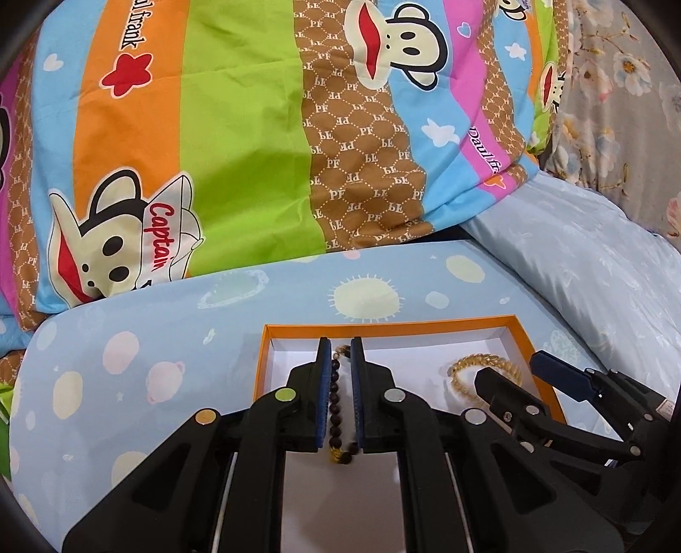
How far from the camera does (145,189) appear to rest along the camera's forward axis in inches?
7.98

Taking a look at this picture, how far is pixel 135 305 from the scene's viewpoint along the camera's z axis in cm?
20.1

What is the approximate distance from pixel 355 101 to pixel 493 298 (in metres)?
0.297

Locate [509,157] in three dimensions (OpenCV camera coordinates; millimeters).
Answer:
(322, -227, 385)

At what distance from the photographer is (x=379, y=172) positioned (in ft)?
0.981

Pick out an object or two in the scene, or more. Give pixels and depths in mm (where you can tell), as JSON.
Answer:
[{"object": "orange-rimmed white box", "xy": [383, 326], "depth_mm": 181}, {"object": "gold leaf-pattern bangle", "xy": [485, 361]}, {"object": "dark bead bracelet", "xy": [336, 400]}, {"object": "striped monkey-print quilt", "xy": [256, 149], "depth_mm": 239}, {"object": "spotted cover", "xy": [149, 340], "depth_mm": 177}]

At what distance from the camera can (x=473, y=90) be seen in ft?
1.159

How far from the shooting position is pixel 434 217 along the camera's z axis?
1.031 ft

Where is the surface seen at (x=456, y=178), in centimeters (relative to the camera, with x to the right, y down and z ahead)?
(16.8, -14.2, 33.4)

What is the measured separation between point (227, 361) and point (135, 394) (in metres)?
0.085

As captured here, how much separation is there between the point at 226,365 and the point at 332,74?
343 mm

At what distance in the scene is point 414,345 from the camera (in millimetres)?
194

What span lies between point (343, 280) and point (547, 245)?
0.284m

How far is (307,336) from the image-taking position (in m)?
0.179

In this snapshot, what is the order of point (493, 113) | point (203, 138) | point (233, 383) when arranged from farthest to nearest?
1. point (493, 113)
2. point (203, 138)
3. point (233, 383)

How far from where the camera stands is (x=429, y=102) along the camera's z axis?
325 mm

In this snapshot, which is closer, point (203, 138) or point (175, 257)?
point (203, 138)

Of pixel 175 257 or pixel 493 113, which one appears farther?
pixel 493 113
